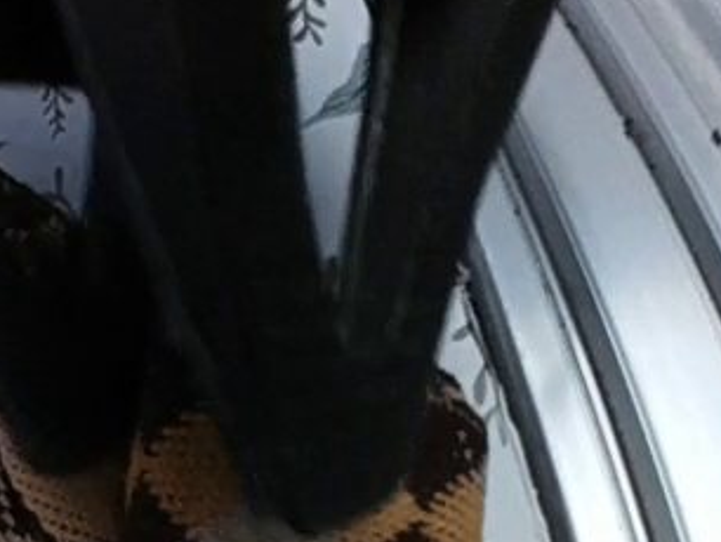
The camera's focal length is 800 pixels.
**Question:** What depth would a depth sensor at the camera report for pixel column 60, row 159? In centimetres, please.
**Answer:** 15.8 cm

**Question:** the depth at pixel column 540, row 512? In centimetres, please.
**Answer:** 12.0 cm

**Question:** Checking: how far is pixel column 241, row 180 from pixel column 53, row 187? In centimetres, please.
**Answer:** 11.1 cm

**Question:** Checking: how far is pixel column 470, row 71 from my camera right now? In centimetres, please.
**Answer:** 7.9 cm

